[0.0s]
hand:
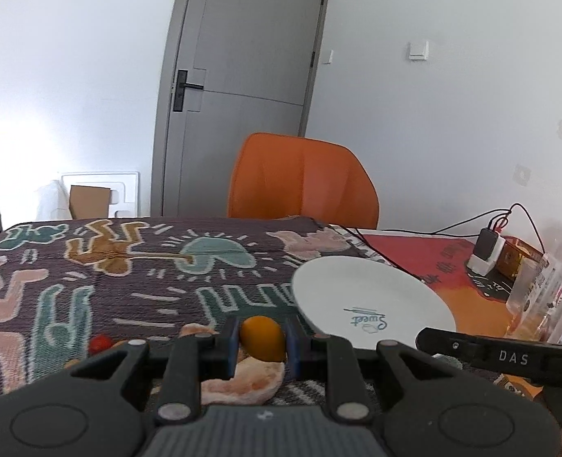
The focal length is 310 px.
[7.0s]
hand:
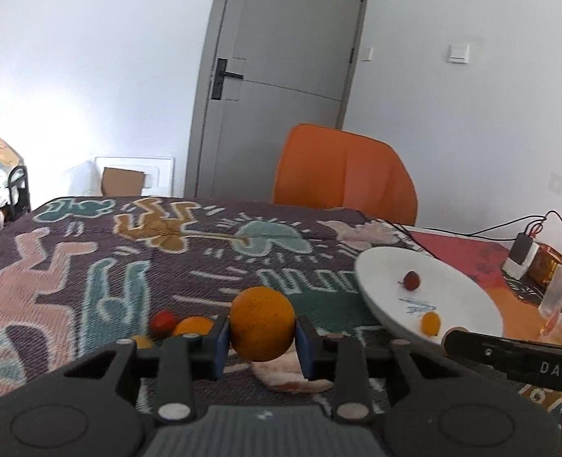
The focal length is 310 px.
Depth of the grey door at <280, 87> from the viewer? The grey door at <280, 87> sits about 158.1cm away.
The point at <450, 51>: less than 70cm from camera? no
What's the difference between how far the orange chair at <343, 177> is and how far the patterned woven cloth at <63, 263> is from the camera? The orange chair at <343, 177> is 60.4cm farther back.
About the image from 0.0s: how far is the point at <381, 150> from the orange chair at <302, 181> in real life Roughly 53.6cm.
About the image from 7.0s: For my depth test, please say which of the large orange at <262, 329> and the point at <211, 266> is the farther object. The point at <211, 266>, by depth.
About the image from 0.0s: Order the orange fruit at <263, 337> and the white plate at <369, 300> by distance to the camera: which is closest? The orange fruit is nearer the lens.
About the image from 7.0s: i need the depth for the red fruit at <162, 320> 22.1cm or so.
